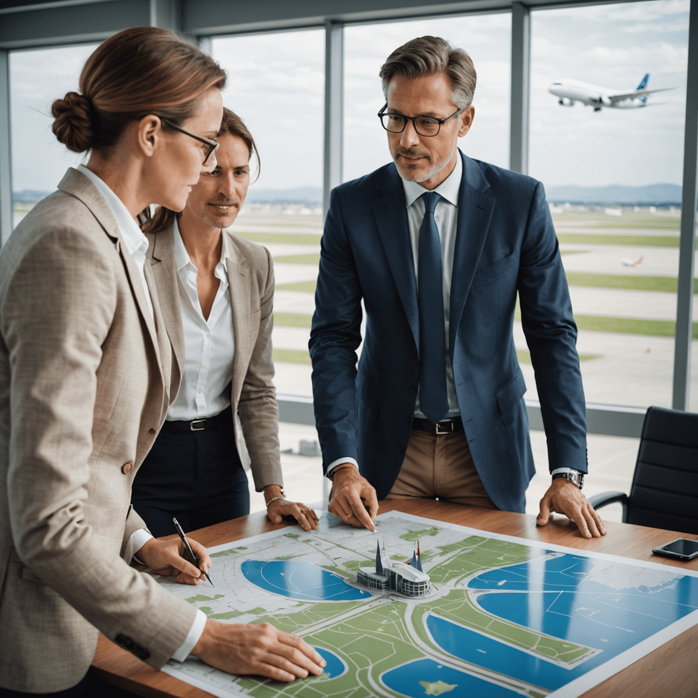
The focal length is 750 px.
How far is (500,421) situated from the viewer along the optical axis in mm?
2246

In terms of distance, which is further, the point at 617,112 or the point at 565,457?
the point at 617,112

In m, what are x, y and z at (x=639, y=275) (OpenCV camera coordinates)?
(1.43, -0.36, 3.70)

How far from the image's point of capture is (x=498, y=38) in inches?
150

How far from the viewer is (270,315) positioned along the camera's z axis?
2.35 m

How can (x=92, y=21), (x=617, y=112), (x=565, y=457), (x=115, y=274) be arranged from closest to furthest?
1. (x=115, y=274)
2. (x=565, y=457)
3. (x=617, y=112)
4. (x=92, y=21)

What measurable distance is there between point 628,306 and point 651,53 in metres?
1.21

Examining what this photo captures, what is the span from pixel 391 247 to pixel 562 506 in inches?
35.3

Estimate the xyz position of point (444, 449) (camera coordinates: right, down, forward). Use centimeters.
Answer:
(29, 30, 226)

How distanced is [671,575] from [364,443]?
0.97 metres

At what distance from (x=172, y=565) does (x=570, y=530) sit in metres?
1.02

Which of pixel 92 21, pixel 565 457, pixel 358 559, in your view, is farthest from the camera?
pixel 92 21

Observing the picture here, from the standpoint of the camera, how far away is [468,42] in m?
3.89

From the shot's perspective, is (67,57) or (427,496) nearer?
(427,496)

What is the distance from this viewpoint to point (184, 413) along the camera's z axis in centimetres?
214

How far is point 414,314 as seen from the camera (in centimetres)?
222

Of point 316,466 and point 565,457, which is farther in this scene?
point 316,466

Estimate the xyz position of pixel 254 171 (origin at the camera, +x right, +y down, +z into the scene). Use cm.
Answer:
(-31, -58, 244)

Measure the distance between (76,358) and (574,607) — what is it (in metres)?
1.06

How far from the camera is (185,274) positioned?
7.20 ft

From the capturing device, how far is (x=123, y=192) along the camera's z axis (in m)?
1.30

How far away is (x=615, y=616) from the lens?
4.79ft

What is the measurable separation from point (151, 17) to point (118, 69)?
360 centimetres
